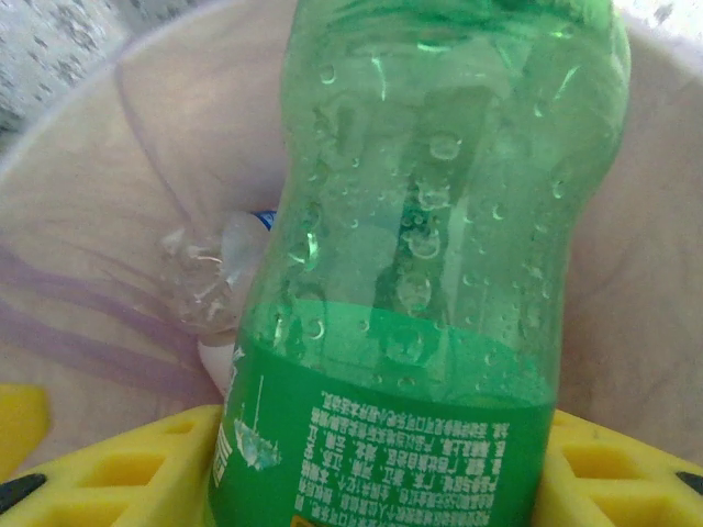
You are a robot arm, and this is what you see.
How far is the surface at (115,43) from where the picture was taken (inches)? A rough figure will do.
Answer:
Looking through the camera, the surface at (115,43) is about 16 in away.
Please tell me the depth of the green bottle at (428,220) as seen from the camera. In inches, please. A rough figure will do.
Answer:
The camera sees the green bottle at (428,220) at a depth of 3 in.
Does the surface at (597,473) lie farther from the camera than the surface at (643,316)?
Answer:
Nope.
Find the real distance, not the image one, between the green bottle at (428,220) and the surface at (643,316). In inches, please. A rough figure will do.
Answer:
The vector from the green bottle at (428,220) to the surface at (643,316) has a length of 6 in.
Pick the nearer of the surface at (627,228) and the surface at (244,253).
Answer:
Of the surface at (627,228) and the surface at (244,253), the one in front from the camera's view is the surface at (627,228).
